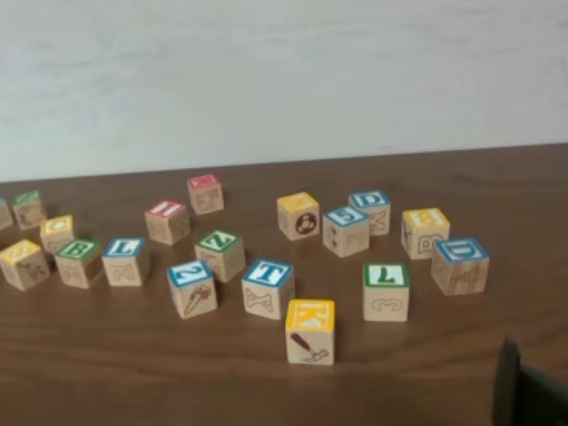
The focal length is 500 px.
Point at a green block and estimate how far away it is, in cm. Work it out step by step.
Location: (385, 273)
Opposite edges: (365, 274), (406, 274)
Span in pixels = 406 - 365 = 41 px
Actual span ≈ 2.8 cm
Distance = focal length * actual span / span in pixels = 500 * 2.8 / 41 = 34.1 cm
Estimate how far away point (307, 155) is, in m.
0.609
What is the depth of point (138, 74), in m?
0.578
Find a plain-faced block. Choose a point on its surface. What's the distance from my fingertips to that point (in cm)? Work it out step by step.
Where the fingertips would meet: at (229, 422), depth ≈ 9.5 cm
Plain-faced block: at (460, 258), depth ≈ 35.4 cm
Forward = object depth - fingertip depth = 35.4 - 9.5 = 25.9 cm
Right of the fingertips ≈ 16.3 cm
Down from the fingertips ≈ -2.1 cm
Total distance = sqrt(forward^2 + right^2 + down^2) = sqrt(25.9^2 + 16.3^2 + (-2.1)^2) = 30.7 cm
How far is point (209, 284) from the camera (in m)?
0.374
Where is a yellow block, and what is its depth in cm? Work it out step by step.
Location: (309, 312)
Opposite edges: (287, 315), (334, 315)
Span in pixels = 334 - 287 = 47 px
Actual span ≈ 2.9 cm
Distance = focal length * actual span / span in pixels = 500 * 2.9 / 47 = 30.9 cm
